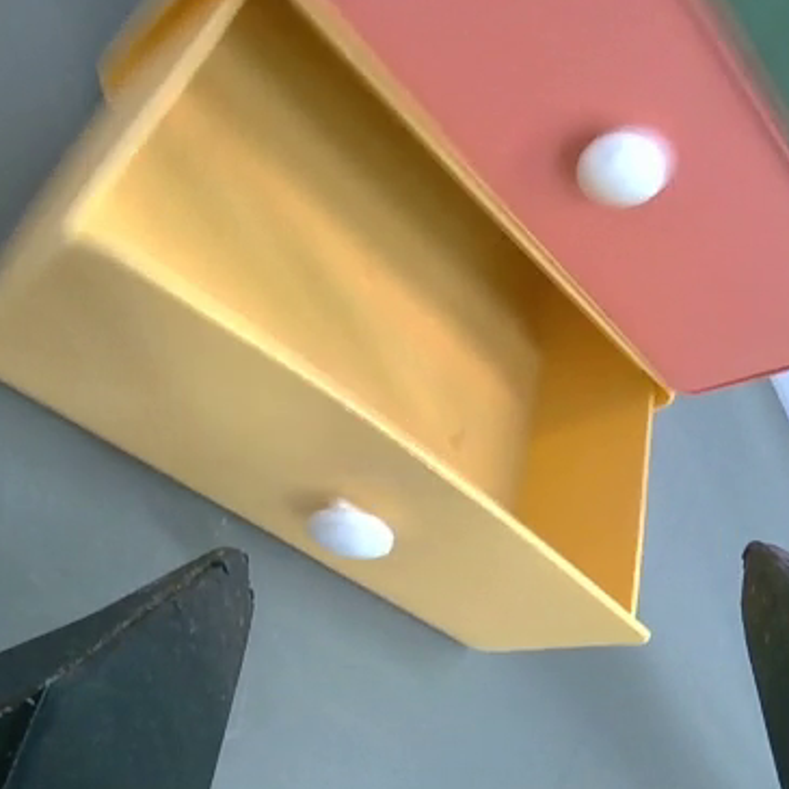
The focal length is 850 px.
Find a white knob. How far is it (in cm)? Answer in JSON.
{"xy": [627, 165], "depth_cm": 20.6}
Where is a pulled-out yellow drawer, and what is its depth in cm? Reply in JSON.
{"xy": [251, 284], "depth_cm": 25.2}
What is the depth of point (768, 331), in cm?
25.1
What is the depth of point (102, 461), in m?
0.208
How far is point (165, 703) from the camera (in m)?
0.113
